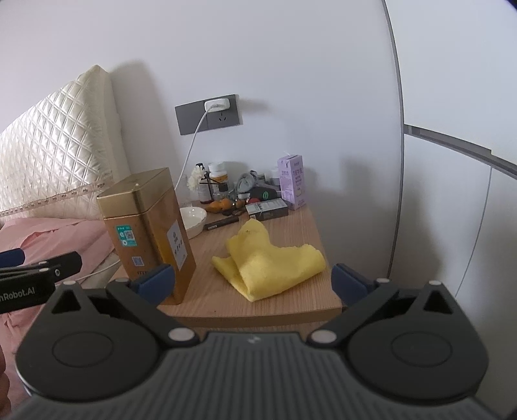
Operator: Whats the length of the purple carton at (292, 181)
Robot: 4.9 inches
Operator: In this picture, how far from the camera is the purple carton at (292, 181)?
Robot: 21.0 inches
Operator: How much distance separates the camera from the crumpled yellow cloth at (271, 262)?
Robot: 12.5 inches
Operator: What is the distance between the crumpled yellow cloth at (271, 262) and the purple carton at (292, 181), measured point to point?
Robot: 10.3 inches
